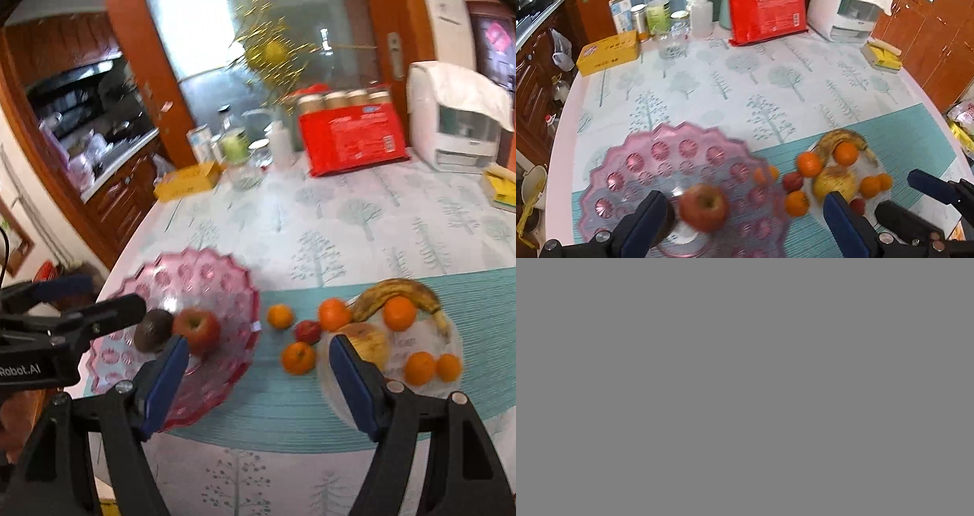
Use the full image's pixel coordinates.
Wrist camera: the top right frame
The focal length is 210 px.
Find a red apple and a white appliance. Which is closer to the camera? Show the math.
Red apple: pixel (704, 206), depth ~ 24.5 cm
White appliance: pixel (842, 4), depth ~ 51.0 cm
Comparison: 24.5 < 51.0
Closer to the camera: red apple
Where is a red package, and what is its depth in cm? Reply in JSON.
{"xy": [765, 6], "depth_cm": 49.9}
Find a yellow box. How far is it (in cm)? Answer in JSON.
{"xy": [608, 56], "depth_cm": 45.0}
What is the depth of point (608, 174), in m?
0.258
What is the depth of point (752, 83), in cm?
46.9
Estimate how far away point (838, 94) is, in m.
0.483
